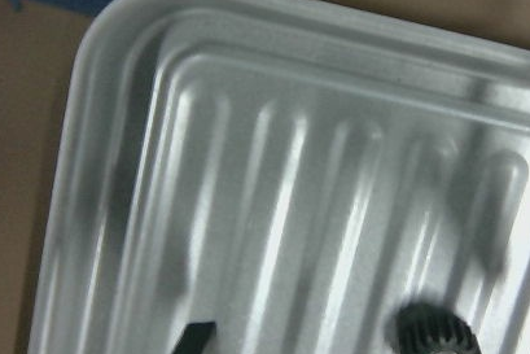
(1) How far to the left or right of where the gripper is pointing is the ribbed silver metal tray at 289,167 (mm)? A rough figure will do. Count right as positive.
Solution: -26
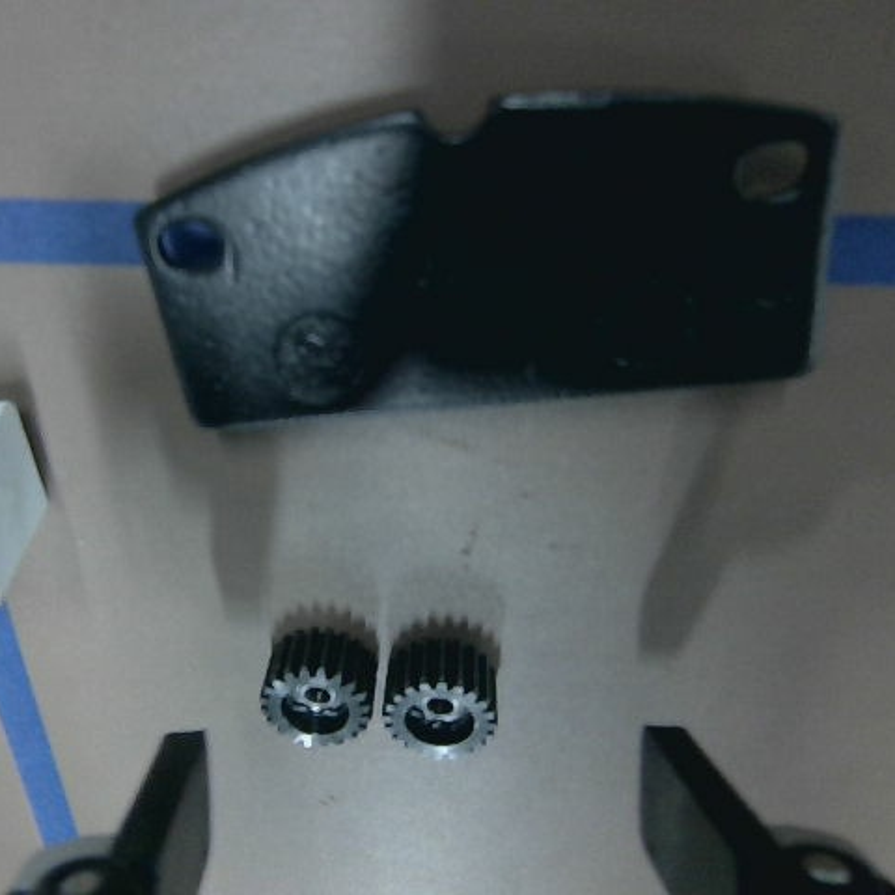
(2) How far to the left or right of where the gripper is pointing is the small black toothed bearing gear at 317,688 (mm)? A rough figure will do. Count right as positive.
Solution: -20
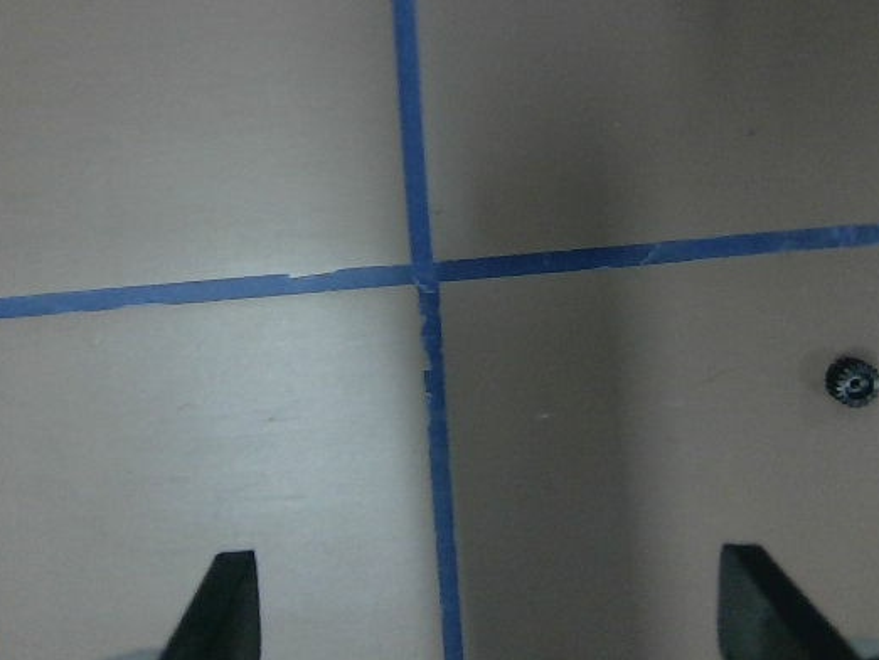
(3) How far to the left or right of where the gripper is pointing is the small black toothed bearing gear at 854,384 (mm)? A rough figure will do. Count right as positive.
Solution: +178
